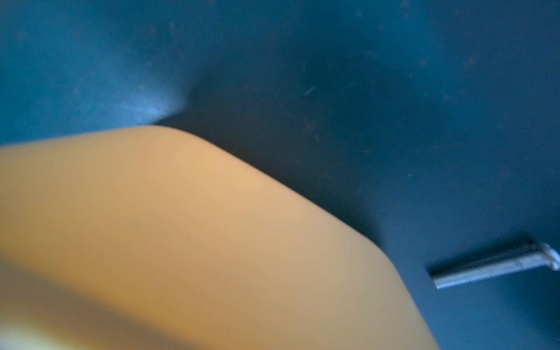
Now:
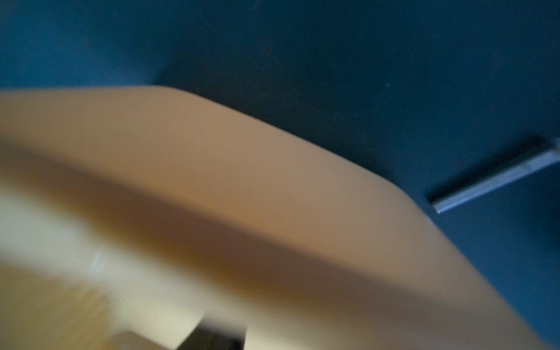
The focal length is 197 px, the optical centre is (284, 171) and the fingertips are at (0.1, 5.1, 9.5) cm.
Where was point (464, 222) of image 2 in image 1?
[464, 300]
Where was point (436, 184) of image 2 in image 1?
[436, 259]
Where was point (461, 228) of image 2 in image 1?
[461, 305]
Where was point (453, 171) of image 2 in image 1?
[454, 253]
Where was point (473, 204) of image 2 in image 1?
[471, 285]
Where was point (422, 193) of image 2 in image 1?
[423, 265]
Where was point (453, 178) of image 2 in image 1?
[453, 258]
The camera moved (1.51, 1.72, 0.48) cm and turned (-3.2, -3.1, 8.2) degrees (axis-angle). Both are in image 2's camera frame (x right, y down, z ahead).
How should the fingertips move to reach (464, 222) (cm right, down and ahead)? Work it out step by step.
Same point in image 1: (464, 300)
Lens distortion: small, but non-square pixels can throw off triangulation
Depth ≈ 8.5 cm
Right of the camera = (x - centre x) * depth / focal length = (464 - 284) * 8.5 / 197 = 7.8 cm
Down from the camera = (y - centre y) * depth / focal length = (222 - 171) * 8.5 / 197 = 2.2 cm
Offset = (right, down, depth) - fingertips = (7.8, 2.2, 8.5) - (0.1, 5.1, 9.5) = (7.7, -2.9, -1.0) cm
Is that point where the fingertips would close? no
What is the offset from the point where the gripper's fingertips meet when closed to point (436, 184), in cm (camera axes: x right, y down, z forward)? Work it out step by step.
Same point in image 1: (436, 259)
Lens distortion: small, but non-square pixels can throw off triangulation
Depth ≈ 7.9 cm
Right of the camera = (x - centre x) * depth / focal length = (436 - 284) * 7.9 / 197 = 6.1 cm
Down from the camera = (y - centre y) * depth / focal length = (184 - 171) * 7.9 / 197 = 0.5 cm
Offset = (right, down, depth) - fingertips = (6.1, 0.5, 7.9) - (0.1, 5.1, 9.5) = (6.0, -4.6, -1.6) cm
Is that point where the fingertips would close? no
